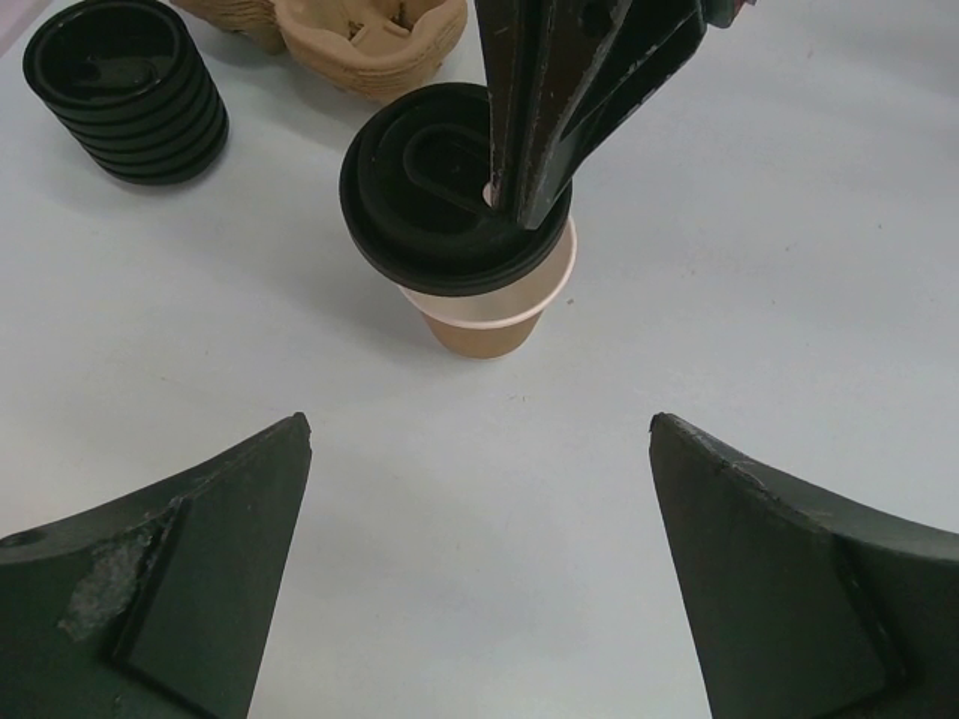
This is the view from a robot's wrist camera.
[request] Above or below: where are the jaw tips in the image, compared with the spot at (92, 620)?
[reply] The jaw tips appear above the spot at (92, 620) in the image.
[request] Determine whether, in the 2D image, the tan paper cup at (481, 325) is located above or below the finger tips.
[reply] The tan paper cup at (481, 325) appears above the finger tips in the 2D image.
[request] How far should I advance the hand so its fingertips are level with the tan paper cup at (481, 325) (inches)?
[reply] 4.0 inches or so.
